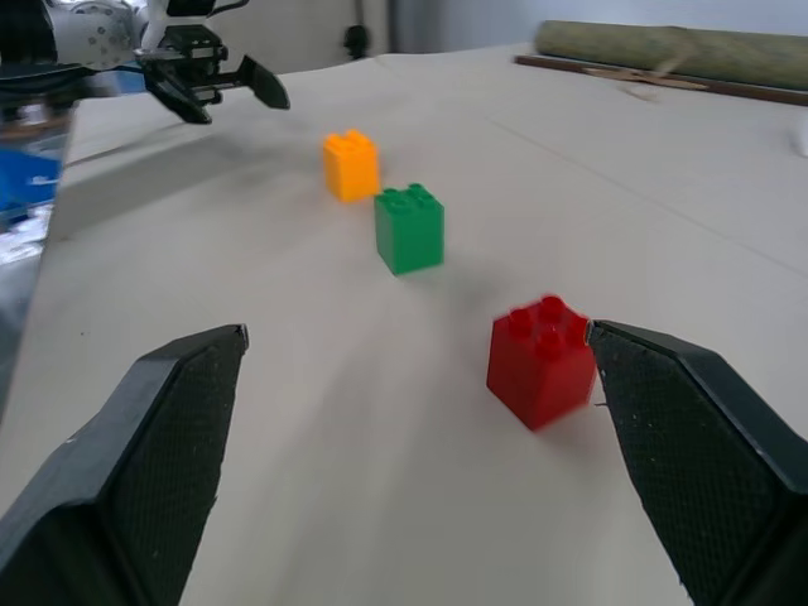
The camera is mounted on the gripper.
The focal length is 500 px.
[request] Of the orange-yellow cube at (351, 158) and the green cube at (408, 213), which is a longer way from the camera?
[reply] the orange-yellow cube
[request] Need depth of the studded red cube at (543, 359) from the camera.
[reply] 178 millimeters
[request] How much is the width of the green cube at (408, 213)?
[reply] 39 millimeters
